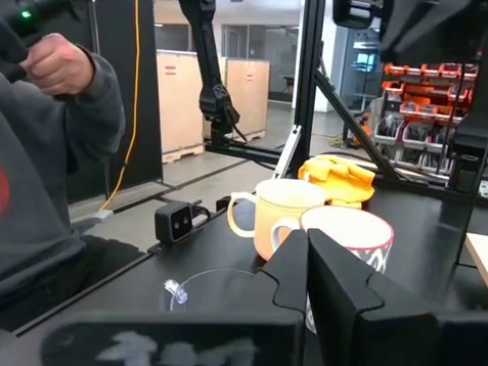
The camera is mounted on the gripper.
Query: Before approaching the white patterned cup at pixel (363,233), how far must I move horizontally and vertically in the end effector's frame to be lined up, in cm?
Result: The gripper should go 6.7 centimetres right and 8.3 centimetres down.
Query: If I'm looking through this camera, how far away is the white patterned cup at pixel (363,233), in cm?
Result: 28.5 centimetres, roughly.
